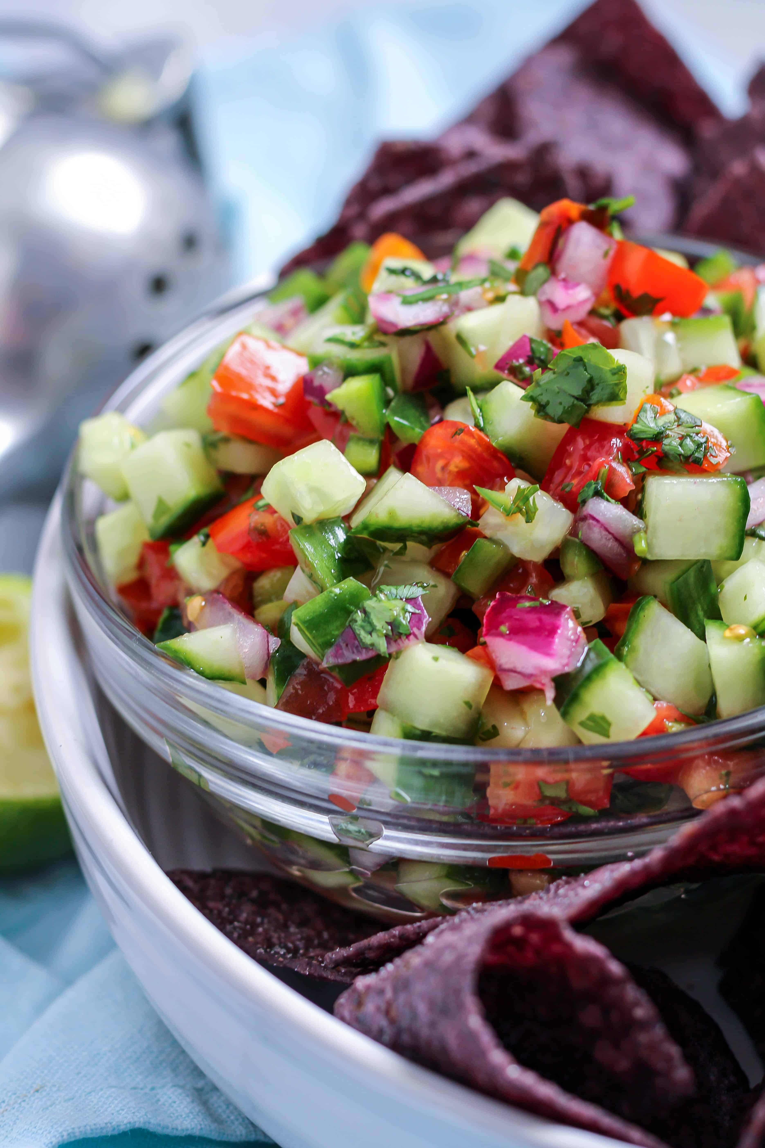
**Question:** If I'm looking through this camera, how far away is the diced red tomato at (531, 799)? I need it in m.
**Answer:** approx. 0.205 metres

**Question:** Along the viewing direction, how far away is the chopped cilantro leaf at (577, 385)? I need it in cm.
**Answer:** approx. 22.4 centimetres

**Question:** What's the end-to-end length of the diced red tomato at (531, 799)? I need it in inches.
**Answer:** approx. 0.6 inches

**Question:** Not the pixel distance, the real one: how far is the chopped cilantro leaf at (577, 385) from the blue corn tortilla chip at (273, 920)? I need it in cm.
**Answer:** approx. 9.0 centimetres

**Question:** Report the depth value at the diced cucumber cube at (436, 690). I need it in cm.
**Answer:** approx. 21.1 centimetres

